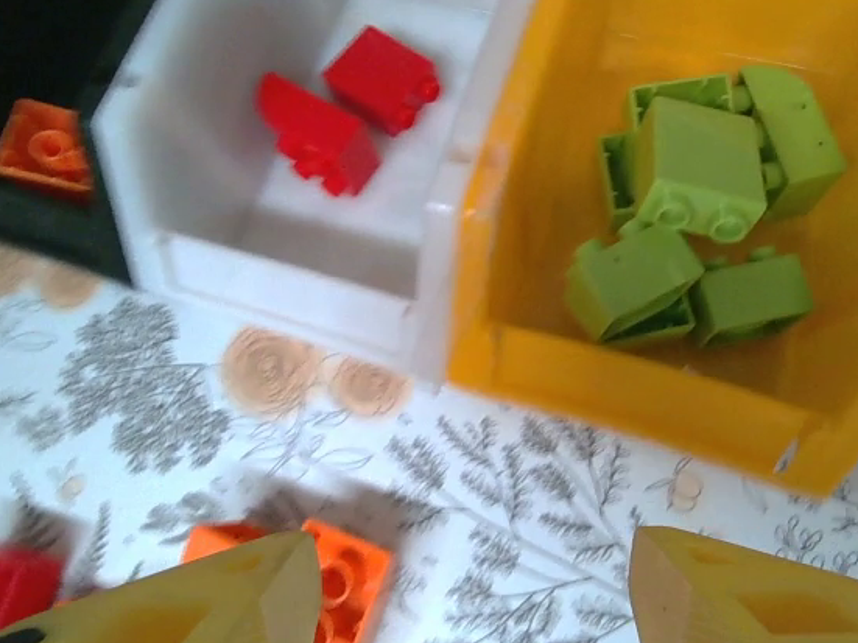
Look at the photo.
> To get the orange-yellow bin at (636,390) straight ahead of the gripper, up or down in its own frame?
Down.
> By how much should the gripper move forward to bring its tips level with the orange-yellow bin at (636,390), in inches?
Approximately 3.3 inches.
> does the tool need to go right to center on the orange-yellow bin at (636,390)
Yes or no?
yes
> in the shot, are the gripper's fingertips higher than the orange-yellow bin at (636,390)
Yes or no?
No.
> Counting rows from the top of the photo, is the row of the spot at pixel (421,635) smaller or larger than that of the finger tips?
Larger.
